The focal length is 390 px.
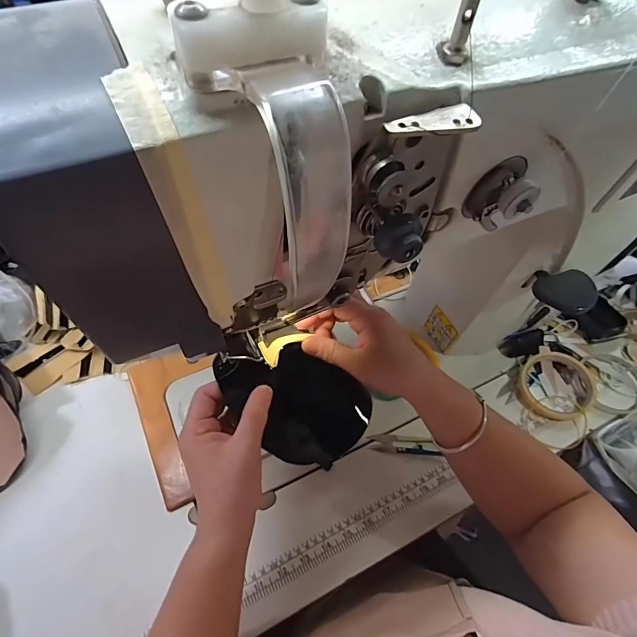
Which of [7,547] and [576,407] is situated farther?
[576,407]

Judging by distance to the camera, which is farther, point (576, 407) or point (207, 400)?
point (576, 407)

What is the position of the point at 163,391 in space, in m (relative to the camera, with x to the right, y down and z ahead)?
(-0.201, 0.094, 0.504)

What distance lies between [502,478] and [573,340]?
0.294 meters

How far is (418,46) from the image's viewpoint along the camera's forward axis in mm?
162

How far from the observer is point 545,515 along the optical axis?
0.341 m

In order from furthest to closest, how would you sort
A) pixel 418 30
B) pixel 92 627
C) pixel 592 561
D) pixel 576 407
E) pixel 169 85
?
pixel 576 407, pixel 92 627, pixel 592 561, pixel 418 30, pixel 169 85

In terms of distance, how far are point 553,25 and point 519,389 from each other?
17.29 inches

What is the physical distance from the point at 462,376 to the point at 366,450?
0.170 metres

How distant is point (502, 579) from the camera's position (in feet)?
1.849

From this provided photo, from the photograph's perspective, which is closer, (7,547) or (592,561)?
(592,561)

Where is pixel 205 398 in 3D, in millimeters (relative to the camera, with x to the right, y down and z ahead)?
(-93, 65, 318)

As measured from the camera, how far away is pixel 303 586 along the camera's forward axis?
0.394m

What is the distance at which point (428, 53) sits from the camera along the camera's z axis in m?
0.162

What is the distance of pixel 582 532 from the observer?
321 mm

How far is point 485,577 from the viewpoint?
57.3 cm

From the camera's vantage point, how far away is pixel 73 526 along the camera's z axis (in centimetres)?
42.4

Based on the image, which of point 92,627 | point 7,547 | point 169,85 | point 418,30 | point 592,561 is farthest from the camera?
point 7,547

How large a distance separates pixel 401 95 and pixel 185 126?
0.082 m

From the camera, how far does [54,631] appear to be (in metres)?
0.367

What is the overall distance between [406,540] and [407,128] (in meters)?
0.420

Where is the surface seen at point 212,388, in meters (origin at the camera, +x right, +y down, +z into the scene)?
(-0.088, 0.058, 0.323)

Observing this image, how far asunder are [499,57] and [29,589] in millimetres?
573
